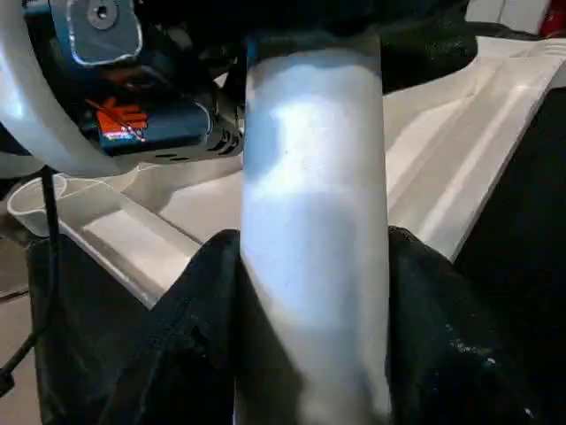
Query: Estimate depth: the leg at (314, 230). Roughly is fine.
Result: Roughly 8 cm.
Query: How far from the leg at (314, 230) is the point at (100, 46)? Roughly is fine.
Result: Best guess: 6 cm.
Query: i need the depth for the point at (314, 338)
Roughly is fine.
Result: Depth: 8 cm.
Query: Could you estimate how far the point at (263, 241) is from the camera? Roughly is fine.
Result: Its depth is about 8 cm.
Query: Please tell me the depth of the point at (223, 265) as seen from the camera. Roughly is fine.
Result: Close to 8 cm.
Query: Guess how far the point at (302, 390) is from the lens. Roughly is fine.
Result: Somewhere near 8 cm.
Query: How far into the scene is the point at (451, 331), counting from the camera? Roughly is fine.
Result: 6 cm from the camera.
